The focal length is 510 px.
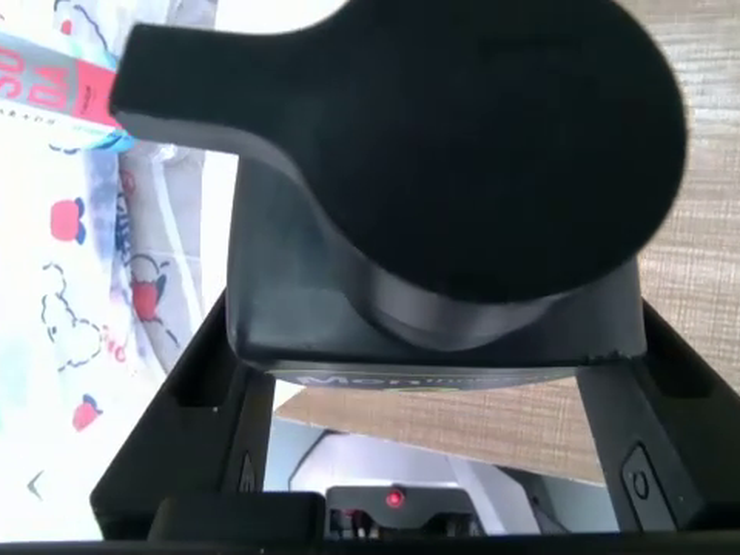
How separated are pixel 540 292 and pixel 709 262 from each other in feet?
0.893

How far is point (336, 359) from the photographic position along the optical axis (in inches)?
2.96

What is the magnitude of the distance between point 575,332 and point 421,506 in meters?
0.898

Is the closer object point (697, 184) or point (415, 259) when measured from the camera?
point (415, 259)

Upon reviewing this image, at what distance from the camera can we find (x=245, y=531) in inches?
2.52

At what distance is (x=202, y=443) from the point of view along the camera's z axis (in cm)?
7.6

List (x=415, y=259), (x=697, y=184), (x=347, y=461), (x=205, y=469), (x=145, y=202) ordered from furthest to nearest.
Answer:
(x=347, y=461) → (x=145, y=202) → (x=697, y=184) → (x=205, y=469) → (x=415, y=259)

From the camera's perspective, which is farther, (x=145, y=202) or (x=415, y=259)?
(x=145, y=202)

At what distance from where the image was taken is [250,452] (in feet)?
0.289

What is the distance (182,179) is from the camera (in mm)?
354

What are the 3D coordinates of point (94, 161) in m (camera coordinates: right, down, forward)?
(-0.191, -0.081, 0.349)

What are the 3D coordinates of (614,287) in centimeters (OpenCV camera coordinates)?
(4.0, 0.2, 8.1)

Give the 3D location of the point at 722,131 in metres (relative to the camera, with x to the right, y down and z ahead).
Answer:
(0.182, -0.075, 0.256)

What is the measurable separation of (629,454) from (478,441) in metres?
0.233

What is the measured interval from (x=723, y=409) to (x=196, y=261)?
0.341m

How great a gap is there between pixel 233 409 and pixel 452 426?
25.2cm

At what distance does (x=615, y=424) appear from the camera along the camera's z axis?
9.2 cm

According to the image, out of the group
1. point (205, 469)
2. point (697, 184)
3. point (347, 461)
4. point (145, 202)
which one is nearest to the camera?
point (205, 469)

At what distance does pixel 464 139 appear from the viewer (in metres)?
0.049

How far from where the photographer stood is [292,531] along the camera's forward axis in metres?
0.064

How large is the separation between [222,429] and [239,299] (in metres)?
0.021

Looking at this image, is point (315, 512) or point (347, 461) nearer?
point (315, 512)

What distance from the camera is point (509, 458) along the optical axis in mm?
304
